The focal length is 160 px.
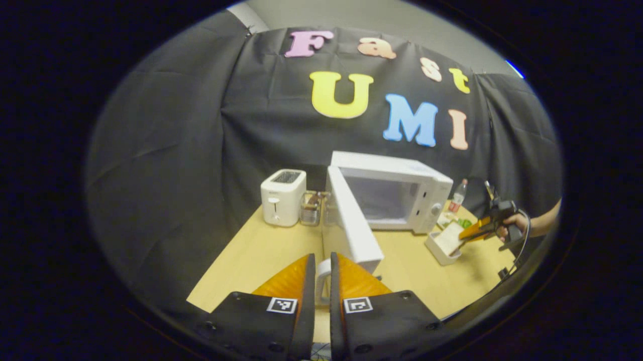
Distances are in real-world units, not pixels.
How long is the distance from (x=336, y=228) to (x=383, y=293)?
19.8 cm

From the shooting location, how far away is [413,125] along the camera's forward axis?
0.769m

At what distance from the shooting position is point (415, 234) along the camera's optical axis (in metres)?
0.543

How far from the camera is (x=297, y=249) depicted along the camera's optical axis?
1.470ft

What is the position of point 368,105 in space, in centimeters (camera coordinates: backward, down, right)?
(-74.2, -47.7, 24.9)

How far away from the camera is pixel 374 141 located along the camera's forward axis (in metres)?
0.803

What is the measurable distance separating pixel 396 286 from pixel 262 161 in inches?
33.42

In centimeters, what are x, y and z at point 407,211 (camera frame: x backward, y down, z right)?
(-55.7, 12.4, 33.0)

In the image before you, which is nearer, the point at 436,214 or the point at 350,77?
the point at 436,214

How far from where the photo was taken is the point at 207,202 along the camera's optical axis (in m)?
0.679

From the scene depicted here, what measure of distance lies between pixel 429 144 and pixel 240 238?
109.8 centimetres

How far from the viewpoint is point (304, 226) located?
0.578 metres

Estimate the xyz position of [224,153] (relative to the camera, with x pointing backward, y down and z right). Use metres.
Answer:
(-0.755, -0.192, -0.540)

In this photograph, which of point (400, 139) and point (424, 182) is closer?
point (424, 182)

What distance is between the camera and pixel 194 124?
1.686 ft

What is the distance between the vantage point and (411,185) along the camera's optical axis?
547 millimetres

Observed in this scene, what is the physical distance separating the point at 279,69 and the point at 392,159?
0.819 metres

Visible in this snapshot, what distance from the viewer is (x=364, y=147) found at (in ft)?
2.668

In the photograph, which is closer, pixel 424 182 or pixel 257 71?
pixel 424 182

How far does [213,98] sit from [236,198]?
666 mm

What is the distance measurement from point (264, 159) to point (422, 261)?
2.874ft
